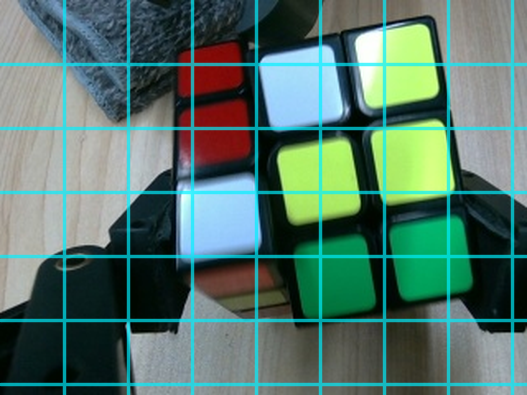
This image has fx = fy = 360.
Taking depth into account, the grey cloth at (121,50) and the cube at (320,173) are 11.5 cm apart.
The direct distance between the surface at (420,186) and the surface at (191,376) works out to 10.0 cm.
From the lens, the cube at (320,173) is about 6.2 cm away.
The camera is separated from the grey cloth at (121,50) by 14.1 cm.
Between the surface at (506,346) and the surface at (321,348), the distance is 5.7 cm.
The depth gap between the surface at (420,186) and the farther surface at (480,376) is 4.1 cm.
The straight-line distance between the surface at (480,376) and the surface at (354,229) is 8.0 cm.
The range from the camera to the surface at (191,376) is 12.1 cm.
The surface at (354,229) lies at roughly 6.3 cm from the camera.
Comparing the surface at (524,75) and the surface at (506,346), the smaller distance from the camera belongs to the surface at (506,346).
